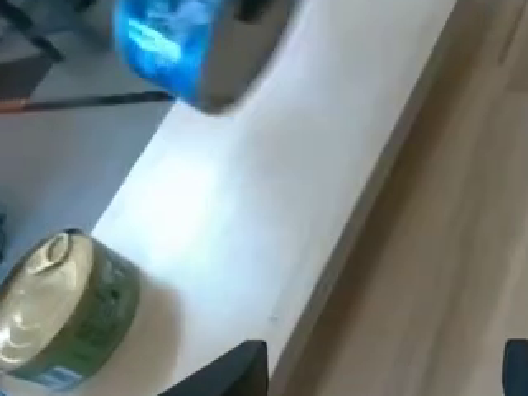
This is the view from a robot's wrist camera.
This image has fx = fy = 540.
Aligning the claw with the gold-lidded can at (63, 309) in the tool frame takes 6.0 inches left and 2.1 inches down.
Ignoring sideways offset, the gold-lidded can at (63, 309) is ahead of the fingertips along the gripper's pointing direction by 5.9 inches.
